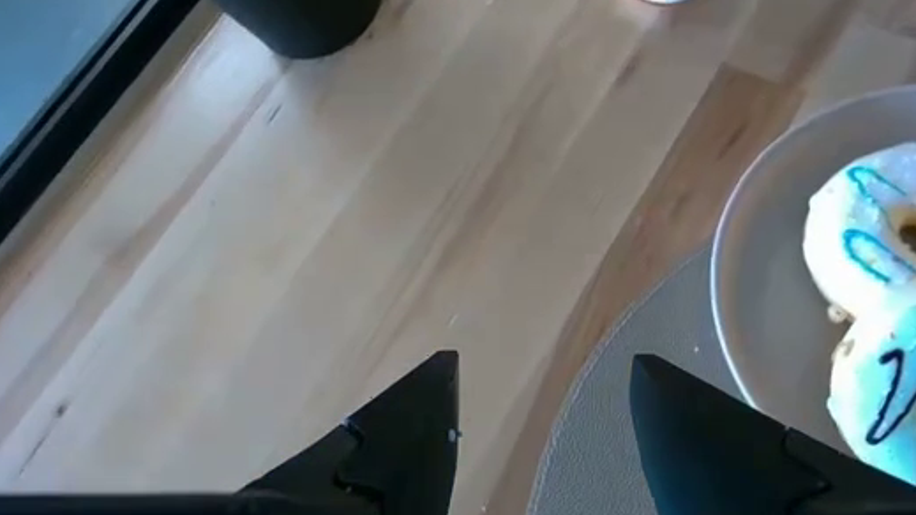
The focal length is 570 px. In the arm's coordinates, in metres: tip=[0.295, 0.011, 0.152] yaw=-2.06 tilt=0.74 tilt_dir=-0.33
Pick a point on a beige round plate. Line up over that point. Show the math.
Beige round plate: at (779, 337)
Where the gripper would land: (577, 456)
Error right in the picture ≈ 0.089 m
Error up in the picture ≈ 0.047 m
Picture right, in the arm's axes = (cos(yaw), sin(yaw)) = (cos(-2.06), sin(-2.06)) = (-0.470, -0.883)
Picture up, in the arm's axes = (-sin(yaw), cos(yaw)) = (0.883, -0.470)
Move = error right · picture right + error up · picture up = 0.089 · (-0.470, -0.883) + 0.047 · (0.883, -0.470) = (0.000, -0.101) m
New position = tip + move = (0.295, 0.011) + (0.000, -0.101) = (0.295, -0.090) m
Distance to move = √(0.000² + (-0.101)²) = 0.101 m
Lined up already (within 0.02 m)? 0.101 ≥ 0.02, so no
